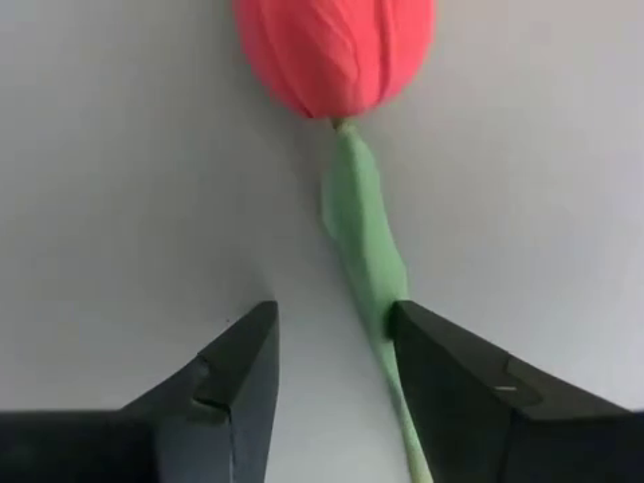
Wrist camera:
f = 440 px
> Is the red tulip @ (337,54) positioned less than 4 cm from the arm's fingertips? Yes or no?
No
